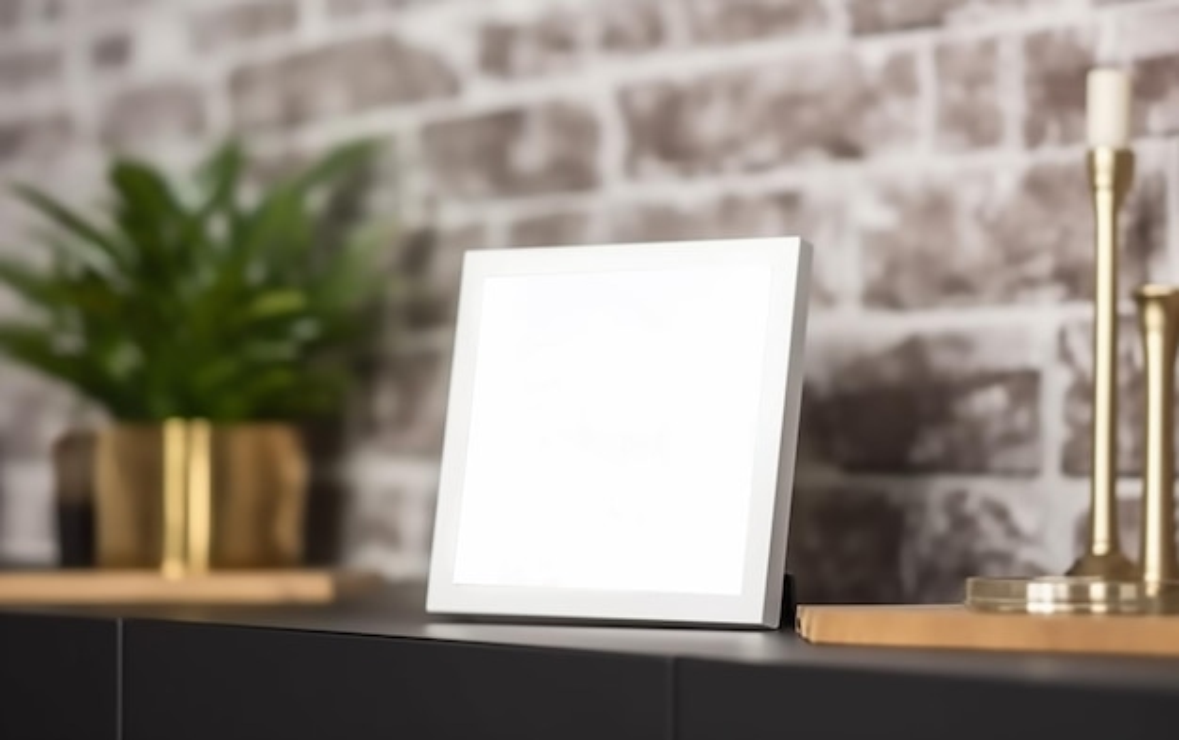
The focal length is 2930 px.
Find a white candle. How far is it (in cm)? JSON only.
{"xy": [1108, 108], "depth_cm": 165.6}
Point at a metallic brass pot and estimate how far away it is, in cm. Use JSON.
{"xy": [196, 496], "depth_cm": 207.0}
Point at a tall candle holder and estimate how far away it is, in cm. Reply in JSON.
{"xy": [1106, 332], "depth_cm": 164.1}
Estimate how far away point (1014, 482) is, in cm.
180.9
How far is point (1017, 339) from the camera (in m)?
1.810
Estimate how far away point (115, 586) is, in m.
1.982
